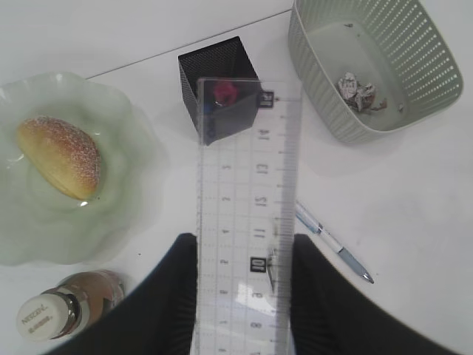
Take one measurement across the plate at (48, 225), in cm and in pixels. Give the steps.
True size ≈ 21.1 cm
Opposite edges: (77, 75), (77, 262)
Size in the image = 262 - 75 = 187 px
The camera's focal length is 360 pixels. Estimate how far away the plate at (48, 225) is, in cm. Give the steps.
Distance from the camera = focal length · true size / size in the image = 360 · 21.1 / 187 = 40.6 cm
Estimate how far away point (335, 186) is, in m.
0.480
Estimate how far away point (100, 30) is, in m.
0.504
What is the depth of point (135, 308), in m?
0.077
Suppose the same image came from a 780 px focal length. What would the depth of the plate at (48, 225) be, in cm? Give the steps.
Distance from the camera = focal length · true size / size in the image = 780 · 21.1 / 187 = 88.0 cm
